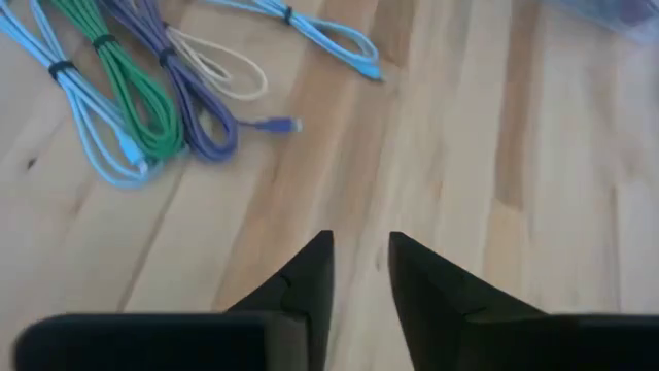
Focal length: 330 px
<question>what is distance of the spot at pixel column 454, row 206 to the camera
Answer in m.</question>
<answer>0.254 m</answer>
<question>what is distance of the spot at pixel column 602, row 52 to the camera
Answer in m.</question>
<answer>0.351 m</answer>
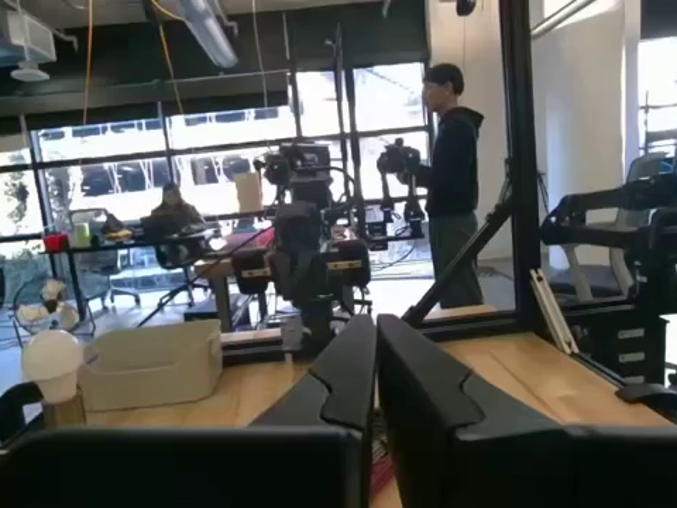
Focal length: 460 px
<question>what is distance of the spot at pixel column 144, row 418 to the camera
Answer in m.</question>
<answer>0.595 m</answer>
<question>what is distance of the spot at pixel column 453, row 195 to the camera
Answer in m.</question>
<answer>1.966 m</answer>
